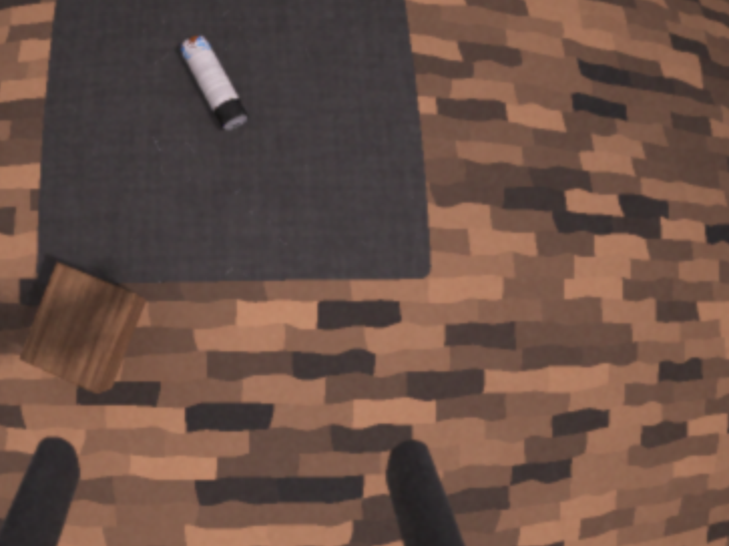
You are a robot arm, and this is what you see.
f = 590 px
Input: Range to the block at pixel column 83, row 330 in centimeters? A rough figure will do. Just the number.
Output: 29
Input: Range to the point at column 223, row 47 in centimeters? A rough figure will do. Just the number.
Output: 37
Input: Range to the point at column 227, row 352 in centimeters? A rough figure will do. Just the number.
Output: 35
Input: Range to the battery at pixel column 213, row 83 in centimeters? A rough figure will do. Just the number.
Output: 35
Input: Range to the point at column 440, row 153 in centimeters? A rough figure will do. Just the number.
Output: 40
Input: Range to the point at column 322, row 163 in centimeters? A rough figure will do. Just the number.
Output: 38
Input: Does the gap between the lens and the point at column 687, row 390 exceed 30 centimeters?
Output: Yes
